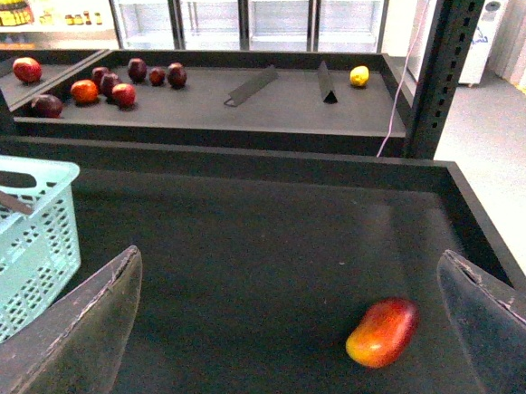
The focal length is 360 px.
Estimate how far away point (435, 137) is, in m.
0.755
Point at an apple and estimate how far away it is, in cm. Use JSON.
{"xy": [27, 70], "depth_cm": 141.1}
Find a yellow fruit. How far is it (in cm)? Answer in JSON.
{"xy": [359, 74], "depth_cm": 127.6}
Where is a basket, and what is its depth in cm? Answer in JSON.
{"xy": [25, 257], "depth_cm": 46.6}
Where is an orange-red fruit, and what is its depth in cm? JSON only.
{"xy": [383, 334], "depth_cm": 45.1}
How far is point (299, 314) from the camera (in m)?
0.535
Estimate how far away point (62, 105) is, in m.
1.140
